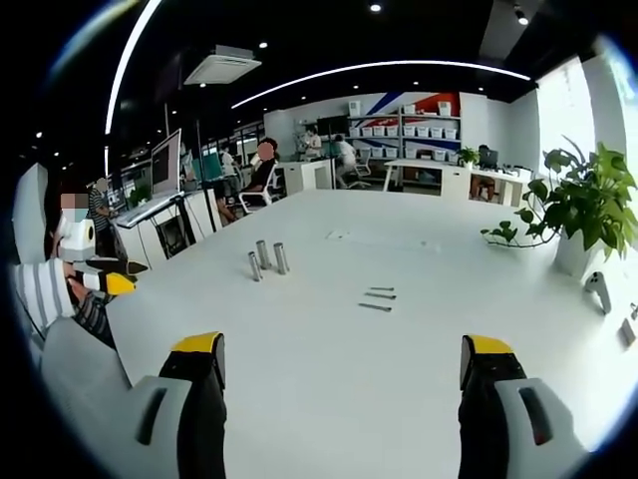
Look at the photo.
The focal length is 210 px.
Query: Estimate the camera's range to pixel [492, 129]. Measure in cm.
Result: 322.4 centimetres
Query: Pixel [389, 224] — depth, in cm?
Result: 63.7 centimetres
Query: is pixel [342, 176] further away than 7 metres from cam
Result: Nope
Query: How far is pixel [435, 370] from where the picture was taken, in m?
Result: 0.203 metres
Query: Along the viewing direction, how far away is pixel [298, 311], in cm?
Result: 32.8 centimetres
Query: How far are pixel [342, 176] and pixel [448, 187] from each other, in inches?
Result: 96.3 inches
